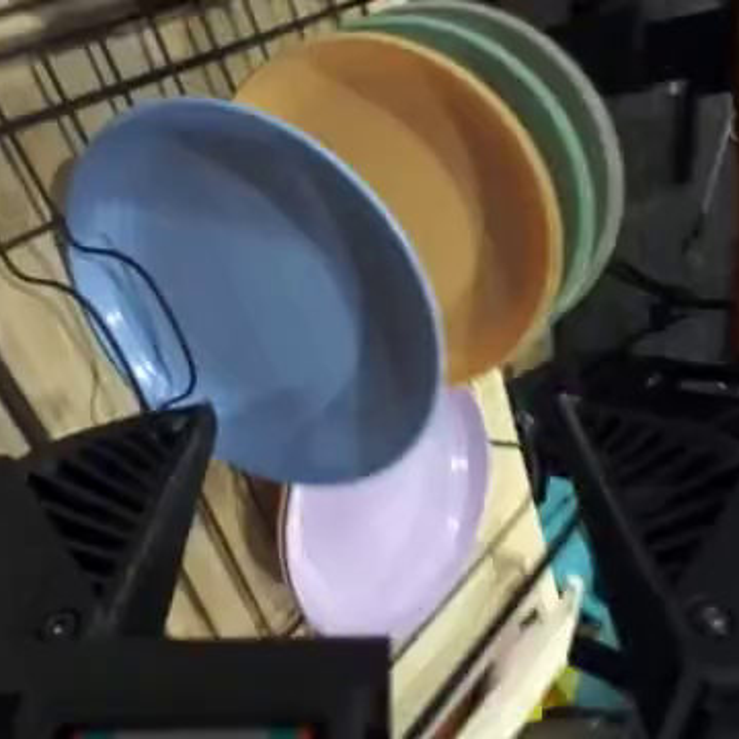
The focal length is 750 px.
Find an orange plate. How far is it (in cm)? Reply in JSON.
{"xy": [395, 105], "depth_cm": 32.7}
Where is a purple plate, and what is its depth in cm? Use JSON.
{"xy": [380, 530], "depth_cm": 47.0}
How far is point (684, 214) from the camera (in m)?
2.631
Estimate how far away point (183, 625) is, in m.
0.409
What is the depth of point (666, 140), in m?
2.419
